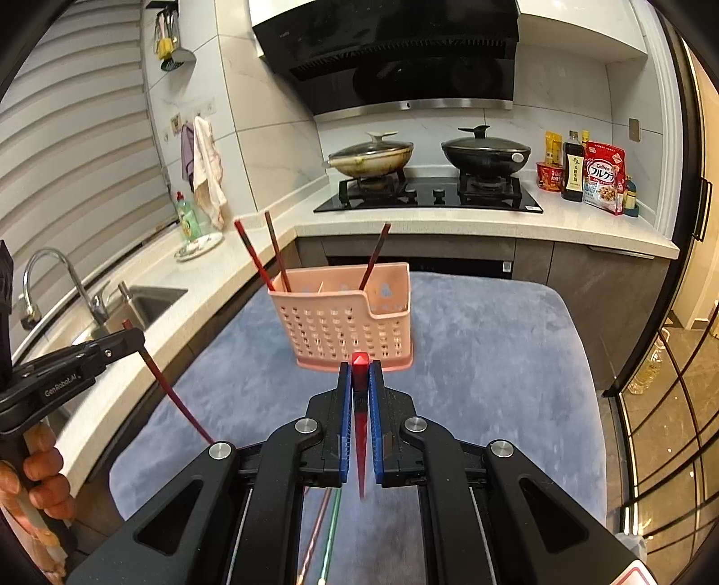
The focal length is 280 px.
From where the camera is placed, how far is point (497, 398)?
0.333 meters

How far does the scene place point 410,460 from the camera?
6.9 centimetres

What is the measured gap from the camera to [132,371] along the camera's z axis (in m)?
0.390

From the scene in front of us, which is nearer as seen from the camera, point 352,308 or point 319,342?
point 352,308

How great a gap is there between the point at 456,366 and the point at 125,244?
117.4cm

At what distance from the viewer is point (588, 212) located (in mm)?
668

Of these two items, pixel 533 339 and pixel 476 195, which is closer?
pixel 533 339

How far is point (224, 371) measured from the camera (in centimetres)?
45.1

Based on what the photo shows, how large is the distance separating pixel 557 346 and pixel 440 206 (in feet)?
1.810

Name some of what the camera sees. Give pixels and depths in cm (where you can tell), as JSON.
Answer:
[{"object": "bright red chopstick", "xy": [361, 432]}, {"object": "pink slotted utensil basket", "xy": [346, 324], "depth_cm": 36.3}]

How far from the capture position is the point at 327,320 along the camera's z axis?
14.33 inches

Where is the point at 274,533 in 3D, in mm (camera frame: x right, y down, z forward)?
(-18, 48, 41)

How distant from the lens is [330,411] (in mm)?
89

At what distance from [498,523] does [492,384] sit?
0.347 m

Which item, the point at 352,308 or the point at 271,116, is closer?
the point at 352,308

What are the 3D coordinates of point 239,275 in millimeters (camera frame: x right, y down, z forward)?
(-306, -69, 652)

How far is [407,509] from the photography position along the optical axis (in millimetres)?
240

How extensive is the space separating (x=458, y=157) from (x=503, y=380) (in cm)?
73.5
